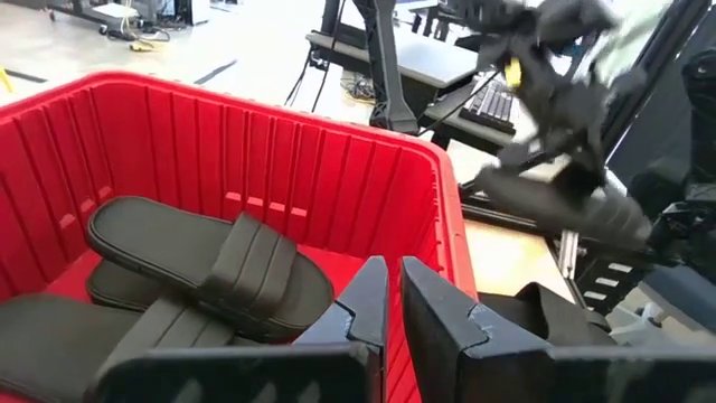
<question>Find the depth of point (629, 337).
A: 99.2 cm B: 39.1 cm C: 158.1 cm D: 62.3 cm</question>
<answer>C</answer>
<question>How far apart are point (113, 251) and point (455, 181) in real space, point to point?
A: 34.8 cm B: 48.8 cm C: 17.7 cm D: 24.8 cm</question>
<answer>A</answer>
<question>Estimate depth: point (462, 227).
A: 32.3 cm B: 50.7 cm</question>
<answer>A</answer>
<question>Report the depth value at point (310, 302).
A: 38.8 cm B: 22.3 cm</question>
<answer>A</answer>
